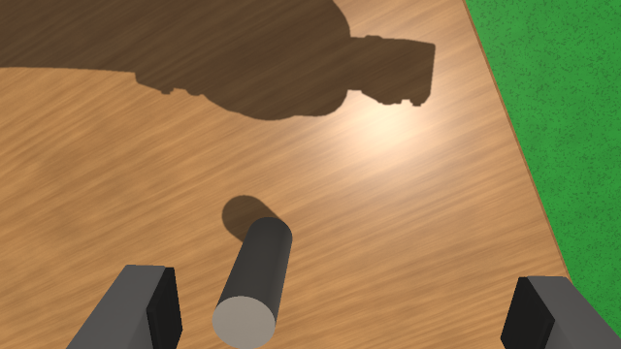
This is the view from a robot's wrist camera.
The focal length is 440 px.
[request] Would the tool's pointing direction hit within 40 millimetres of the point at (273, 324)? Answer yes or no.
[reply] No.
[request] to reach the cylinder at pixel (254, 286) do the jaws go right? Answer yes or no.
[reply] No.
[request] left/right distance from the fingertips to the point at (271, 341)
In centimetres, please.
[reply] Left 3.8 centimetres.
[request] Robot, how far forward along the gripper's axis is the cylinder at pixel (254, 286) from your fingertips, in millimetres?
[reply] 79 millimetres.
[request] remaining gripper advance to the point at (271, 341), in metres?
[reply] 0.144 metres.
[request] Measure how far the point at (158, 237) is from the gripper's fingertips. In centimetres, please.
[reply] 21.4 centimetres.
